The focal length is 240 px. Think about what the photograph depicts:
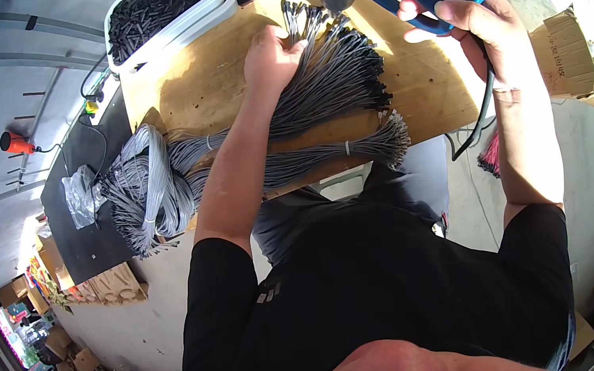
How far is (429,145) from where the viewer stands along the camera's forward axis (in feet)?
1.523

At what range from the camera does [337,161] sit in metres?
0.438

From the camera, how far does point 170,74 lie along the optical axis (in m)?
0.466

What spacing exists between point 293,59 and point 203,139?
0.245 m

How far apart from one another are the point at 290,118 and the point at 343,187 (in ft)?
2.496

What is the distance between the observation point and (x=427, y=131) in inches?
15.74

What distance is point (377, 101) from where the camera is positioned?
39.7cm

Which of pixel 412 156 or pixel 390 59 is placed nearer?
pixel 390 59

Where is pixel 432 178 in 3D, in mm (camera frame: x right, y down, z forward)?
(290, -15, 467)

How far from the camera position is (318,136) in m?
0.447

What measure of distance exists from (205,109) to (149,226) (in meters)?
0.300

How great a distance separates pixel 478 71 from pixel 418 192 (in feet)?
1.100

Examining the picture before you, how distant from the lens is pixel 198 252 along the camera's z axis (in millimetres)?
325

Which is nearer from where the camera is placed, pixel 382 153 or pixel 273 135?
pixel 382 153

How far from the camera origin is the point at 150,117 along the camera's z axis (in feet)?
1.639

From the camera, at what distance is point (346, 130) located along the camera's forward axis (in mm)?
435

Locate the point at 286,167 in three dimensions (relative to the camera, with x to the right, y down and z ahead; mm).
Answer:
(-19, -32, 449)

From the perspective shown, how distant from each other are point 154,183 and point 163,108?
182mm

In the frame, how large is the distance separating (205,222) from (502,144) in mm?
425

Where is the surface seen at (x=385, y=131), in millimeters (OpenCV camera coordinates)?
(151, -94, 394)
